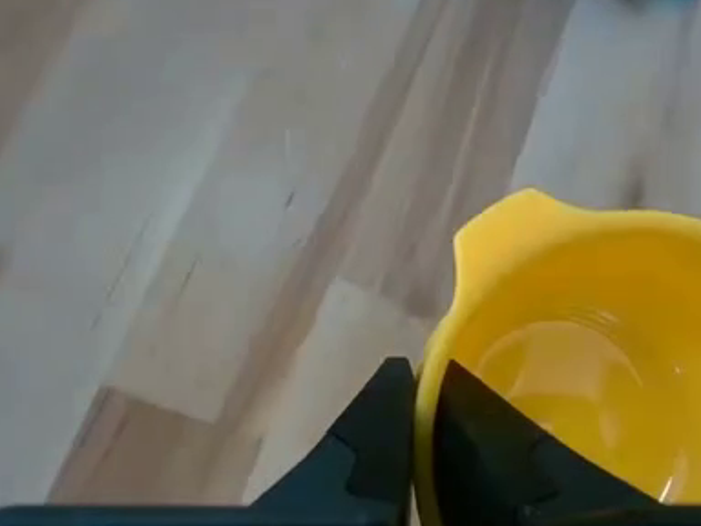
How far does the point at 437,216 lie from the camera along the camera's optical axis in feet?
0.606

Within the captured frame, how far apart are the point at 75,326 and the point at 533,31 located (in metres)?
0.174

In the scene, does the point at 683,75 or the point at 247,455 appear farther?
the point at 683,75

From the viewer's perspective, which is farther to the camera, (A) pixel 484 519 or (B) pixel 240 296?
(B) pixel 240 296

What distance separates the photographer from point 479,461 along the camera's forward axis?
6.9 cm

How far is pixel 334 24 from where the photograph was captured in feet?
0.587

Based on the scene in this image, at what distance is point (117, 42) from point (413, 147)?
0.087 metres

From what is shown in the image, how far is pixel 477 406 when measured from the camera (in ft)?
0.271

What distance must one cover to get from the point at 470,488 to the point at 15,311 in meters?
0.116

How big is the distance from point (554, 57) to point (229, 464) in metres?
0.172

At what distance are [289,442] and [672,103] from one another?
0.196 m

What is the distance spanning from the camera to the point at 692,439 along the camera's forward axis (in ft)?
0.400

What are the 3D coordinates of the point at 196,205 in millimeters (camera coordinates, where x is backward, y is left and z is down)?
(-158, 40, -15)

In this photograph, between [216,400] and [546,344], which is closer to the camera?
[546,344]

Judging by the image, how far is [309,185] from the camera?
170mm

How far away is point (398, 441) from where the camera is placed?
0.072 meters

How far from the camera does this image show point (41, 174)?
14.5 centimetres

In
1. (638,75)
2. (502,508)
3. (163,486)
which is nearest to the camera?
(502,508)

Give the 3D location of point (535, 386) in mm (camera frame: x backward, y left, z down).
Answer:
(-125, -40, 26)

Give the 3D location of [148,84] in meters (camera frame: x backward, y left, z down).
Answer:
(-0.157, 0.052, -0.046)

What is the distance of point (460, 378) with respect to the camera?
0.094 m

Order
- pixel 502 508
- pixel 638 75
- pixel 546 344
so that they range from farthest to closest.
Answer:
pixel 638 75 > pixel 546 344 > pixel 502 508

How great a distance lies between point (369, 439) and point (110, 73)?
0.407 ft
